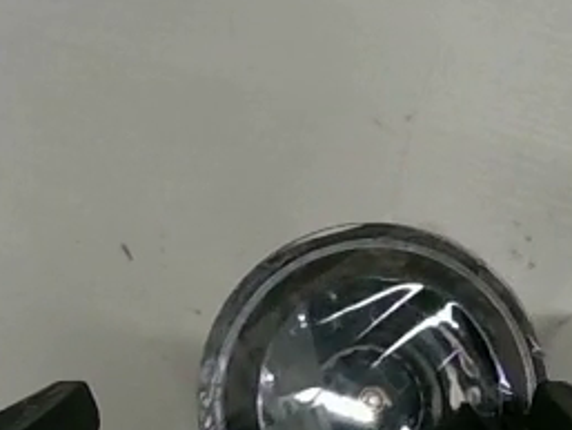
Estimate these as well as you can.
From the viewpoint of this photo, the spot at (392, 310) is 15 centimetres away.
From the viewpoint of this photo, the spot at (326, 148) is 30 centimetres away.
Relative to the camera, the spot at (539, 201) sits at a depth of 30 centimetres.
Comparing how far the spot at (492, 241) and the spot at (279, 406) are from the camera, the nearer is the spot at (279, 406).
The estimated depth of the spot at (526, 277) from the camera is 29 centimetres.
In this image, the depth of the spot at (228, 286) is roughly 29 centimetres.
